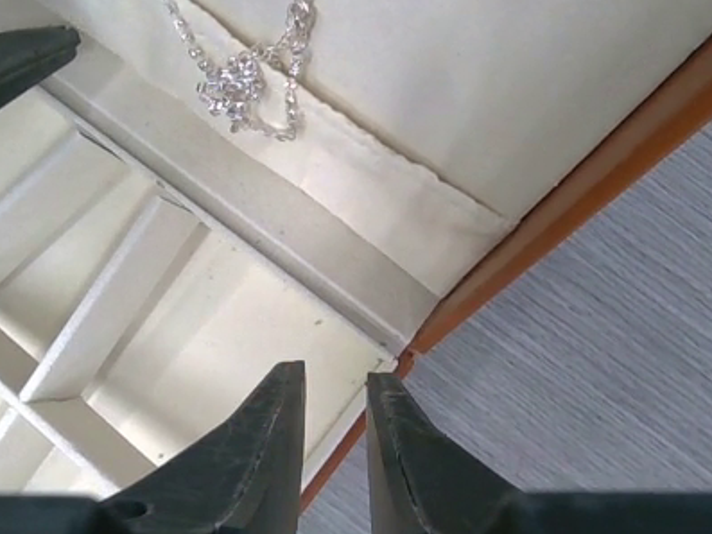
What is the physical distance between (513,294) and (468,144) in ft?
0.445

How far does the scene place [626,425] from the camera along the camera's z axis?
26.5cm

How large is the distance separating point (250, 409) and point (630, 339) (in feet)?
0.636

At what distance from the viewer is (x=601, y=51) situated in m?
0.109

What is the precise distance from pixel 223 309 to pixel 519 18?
0.596 ft

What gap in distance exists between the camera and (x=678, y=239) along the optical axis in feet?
0.871

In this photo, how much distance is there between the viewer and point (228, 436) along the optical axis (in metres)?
0.101

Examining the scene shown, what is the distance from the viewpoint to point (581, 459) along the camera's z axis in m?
0.265

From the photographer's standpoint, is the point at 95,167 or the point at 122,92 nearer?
the point at 122,92

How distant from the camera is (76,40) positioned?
0.199m

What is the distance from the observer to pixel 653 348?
0.265m

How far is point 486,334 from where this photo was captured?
0.880 ft

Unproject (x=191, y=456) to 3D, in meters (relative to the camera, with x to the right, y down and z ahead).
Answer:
(-0.022, 0.025, 0.093)

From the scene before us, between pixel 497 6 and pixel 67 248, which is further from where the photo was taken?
pixel 67 248

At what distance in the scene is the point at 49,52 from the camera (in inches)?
7.43

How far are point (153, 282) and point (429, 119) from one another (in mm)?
140

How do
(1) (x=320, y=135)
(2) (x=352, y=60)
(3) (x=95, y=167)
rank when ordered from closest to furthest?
(2) (x=352, y=60) → (1) (x=320, y=135) → (3) (x=95, y=167)

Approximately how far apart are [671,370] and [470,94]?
179 mm

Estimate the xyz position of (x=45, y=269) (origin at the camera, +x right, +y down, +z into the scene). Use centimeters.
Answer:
(-12.0, 0.1, 26.9)

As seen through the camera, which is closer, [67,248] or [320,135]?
[320,135]

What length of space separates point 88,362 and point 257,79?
0.419 feet

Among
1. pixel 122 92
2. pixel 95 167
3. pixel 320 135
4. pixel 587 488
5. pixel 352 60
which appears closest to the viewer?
pixel 352 60

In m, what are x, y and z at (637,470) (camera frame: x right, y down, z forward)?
(0.107, 0.078, 0.264)
